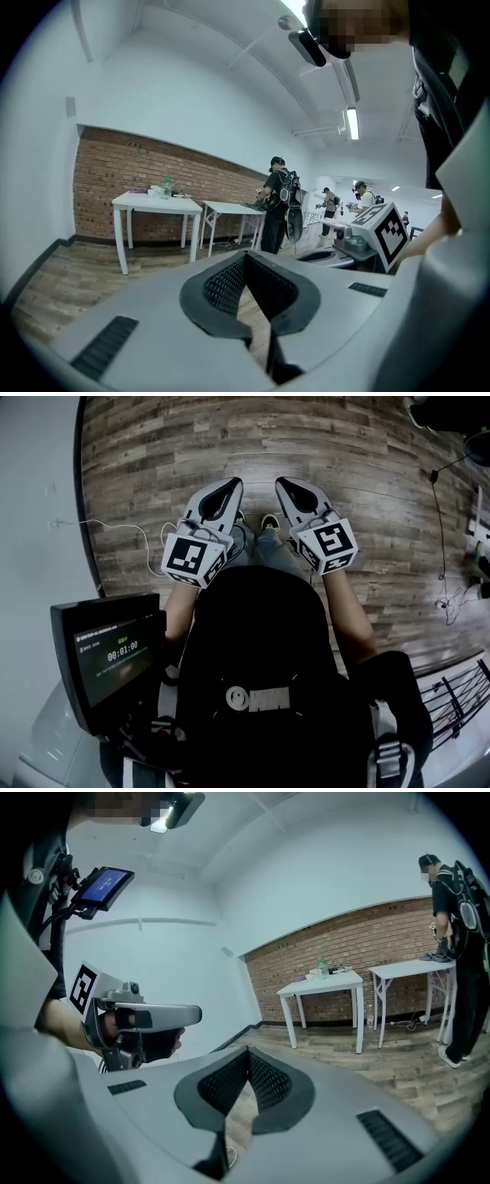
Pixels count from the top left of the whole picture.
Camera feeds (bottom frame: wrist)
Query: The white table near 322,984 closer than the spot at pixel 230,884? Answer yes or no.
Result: Yes.
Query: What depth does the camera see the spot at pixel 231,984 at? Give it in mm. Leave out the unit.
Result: 2021
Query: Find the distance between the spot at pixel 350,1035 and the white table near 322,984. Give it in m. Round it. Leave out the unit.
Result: 0.81
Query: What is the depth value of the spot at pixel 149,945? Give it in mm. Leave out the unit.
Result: 1125
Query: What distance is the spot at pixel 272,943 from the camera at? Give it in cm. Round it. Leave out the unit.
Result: 170
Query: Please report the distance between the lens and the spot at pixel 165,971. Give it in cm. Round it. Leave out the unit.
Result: 127
